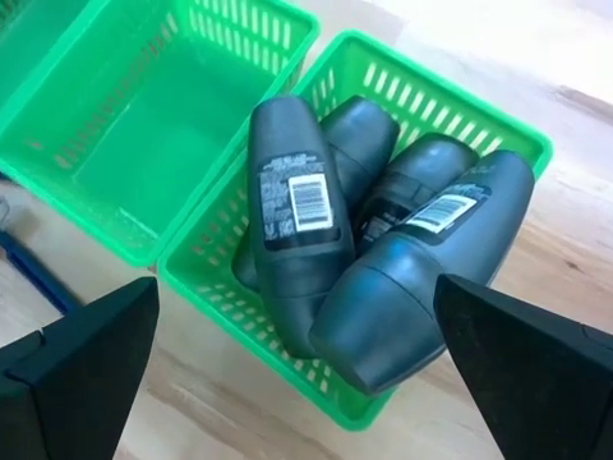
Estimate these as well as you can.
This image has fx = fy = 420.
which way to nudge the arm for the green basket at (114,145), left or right left
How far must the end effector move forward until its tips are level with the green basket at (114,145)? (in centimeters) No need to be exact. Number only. 17
